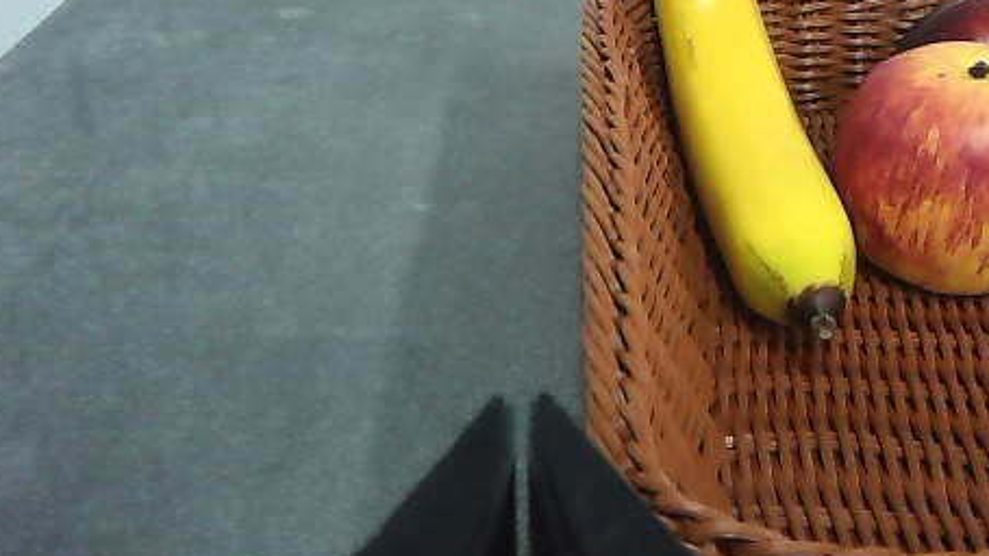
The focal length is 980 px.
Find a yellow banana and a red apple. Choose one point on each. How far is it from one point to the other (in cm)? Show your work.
Yellow banana: at (779, 224), depth ~ 27.2 cm
Red apple: at (964, 133), depth ~ 27.5 cm
Gap in the image plane ~ 5.8 cm
Depth gap = 27.5 - 27.2 = 0.3 cm
Distance = sqrt(gap in the image plane**2 + depth gap**2) = sqrt(5.8**2 + 0.3**2) = 5.8 cm
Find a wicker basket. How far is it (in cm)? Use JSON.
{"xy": [964, 478], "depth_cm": 24.8}
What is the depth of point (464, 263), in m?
0.336
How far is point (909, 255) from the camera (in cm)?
29.5
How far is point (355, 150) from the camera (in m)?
0.402
